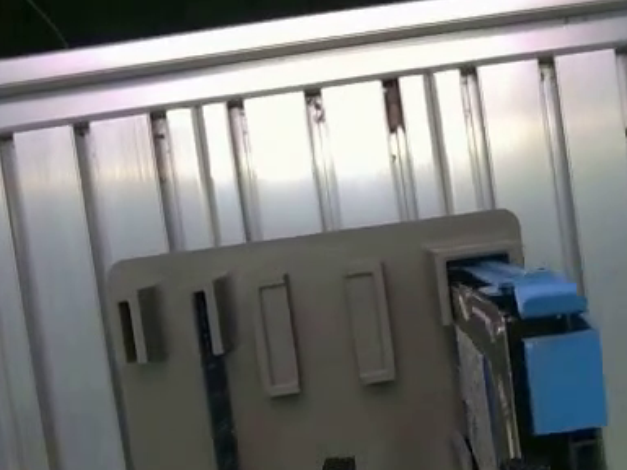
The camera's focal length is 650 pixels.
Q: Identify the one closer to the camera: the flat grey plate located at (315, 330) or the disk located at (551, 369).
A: The disk.
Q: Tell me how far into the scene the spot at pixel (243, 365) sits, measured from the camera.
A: 32.8 centimeters.
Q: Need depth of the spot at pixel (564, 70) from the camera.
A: 31.5 centimeters.
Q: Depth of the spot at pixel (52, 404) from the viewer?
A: 34.9 centimeters.
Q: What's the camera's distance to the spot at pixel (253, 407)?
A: 32.8 centimeters.
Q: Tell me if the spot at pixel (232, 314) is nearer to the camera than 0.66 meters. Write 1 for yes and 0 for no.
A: 1
